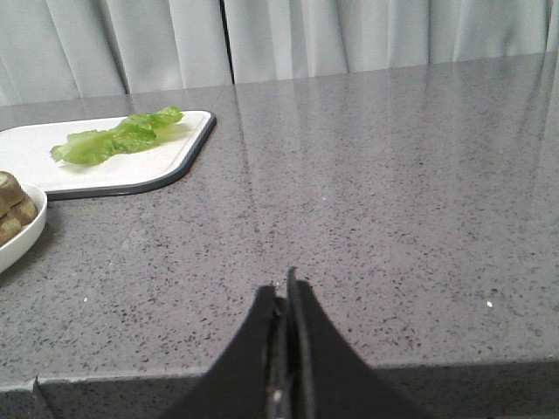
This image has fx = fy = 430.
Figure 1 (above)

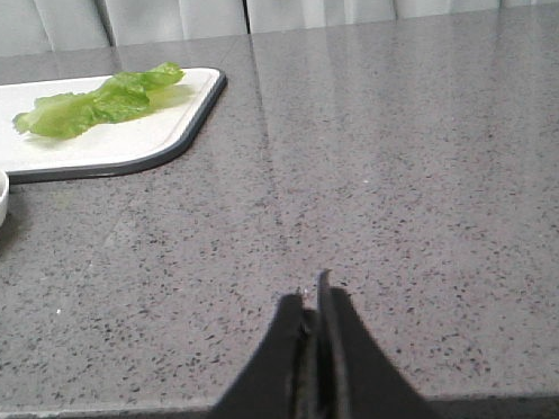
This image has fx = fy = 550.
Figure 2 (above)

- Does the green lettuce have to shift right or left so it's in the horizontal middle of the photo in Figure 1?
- Right
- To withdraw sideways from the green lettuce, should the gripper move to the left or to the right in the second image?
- Right
